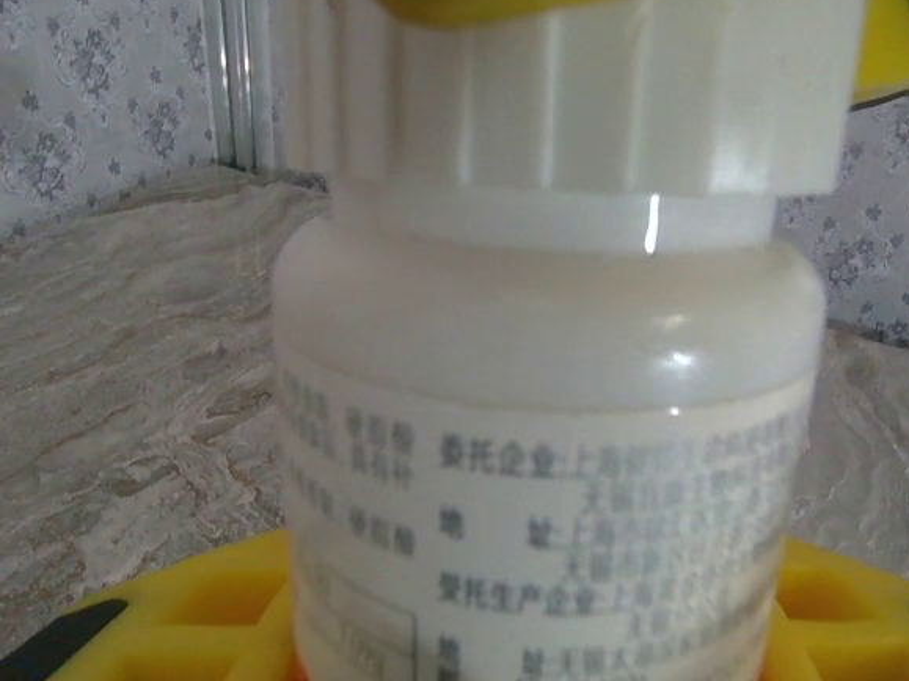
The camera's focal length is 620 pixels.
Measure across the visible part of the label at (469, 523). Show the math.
Actual span ~ 4.4 cm
Edges: (288, 514), (782, 540)
Apparent span = sqrt((782 - 288)**2 + (540 - 514)**2) = 495 px
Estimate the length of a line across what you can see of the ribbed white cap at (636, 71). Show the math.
Actual span ~ 4.5 cm
Edges: (288, 53), (853, 83)
Apparent span = sqrt((853 - 288)**2 + (83 - 53)**2) = 566 px
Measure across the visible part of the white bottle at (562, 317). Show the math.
Actual span ~ 4.6 cm
Edges: (275, 302), (819, 332)
Apparent span = sqrt((819 - 275)**2 + (332 - 302)**2) = 545 px
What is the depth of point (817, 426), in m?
0.383
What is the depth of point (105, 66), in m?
0.475
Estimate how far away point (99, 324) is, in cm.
35.8
